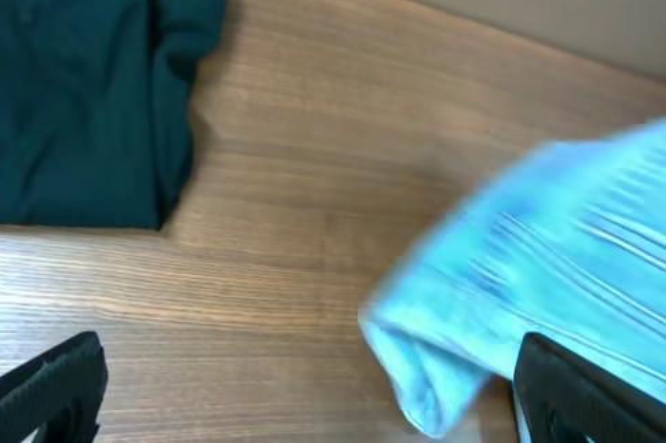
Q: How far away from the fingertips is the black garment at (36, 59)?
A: 32.9 centimeters
